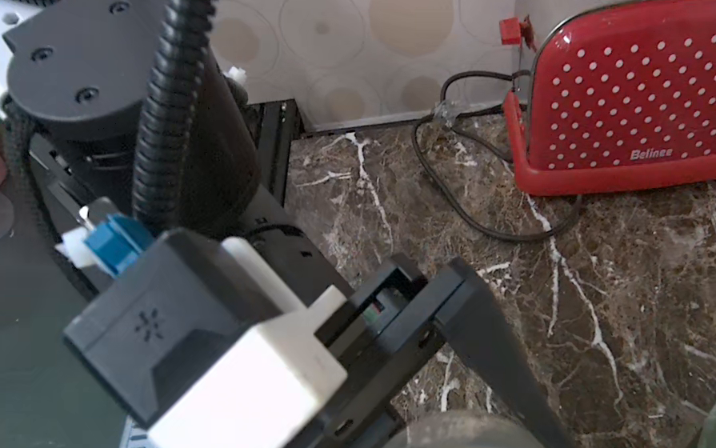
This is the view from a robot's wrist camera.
Compute the norm of the vector from the surface at x=652, y=45 to the surface at x=668, y=230. In m, please.
0.185
Compute the depth of the surface at x=210, y=405 in camera coordinates. In m, please.
0.107
what depth is the surface at x=466, y=250 at
In m, please.
0.580
